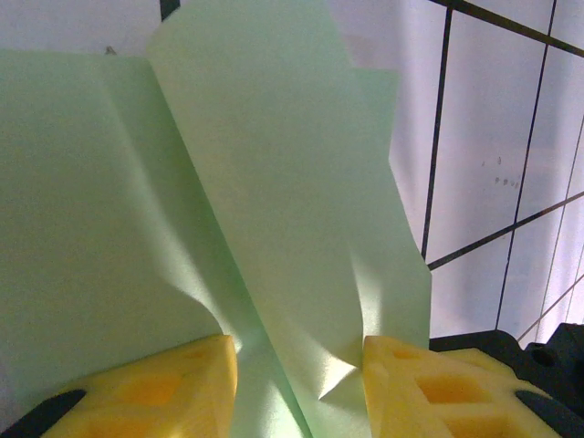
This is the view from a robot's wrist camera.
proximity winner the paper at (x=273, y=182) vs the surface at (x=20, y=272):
the surface at (x=20, y=272)
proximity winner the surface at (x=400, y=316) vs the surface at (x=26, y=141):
the surface at (x=26, y=141)
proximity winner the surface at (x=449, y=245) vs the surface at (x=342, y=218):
the surface at (x=342, y=218)
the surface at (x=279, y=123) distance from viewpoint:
82 millimetres
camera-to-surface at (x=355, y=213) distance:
97 millimetres
